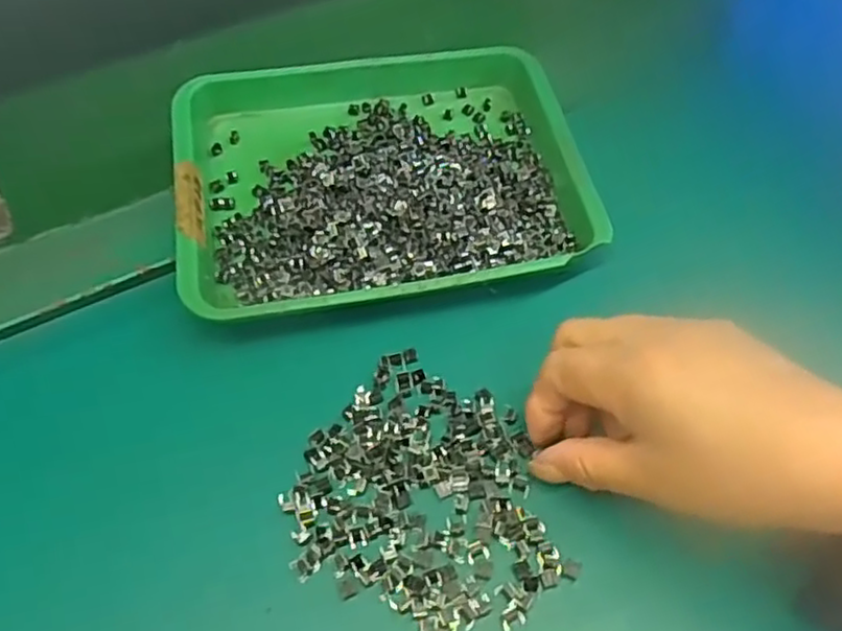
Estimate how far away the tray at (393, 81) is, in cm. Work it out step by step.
Opposite edges: (175, 248), (599, 195)
True span ~ 23.4 cm
Apparent span = sqrt((599 - 175)**2 + (248 - 195)**2) = 427 px
Focal length ~ 710 px
Distance = focal length * true span / apparent span = 710 * 23.4 / 427 = 38.9 cm
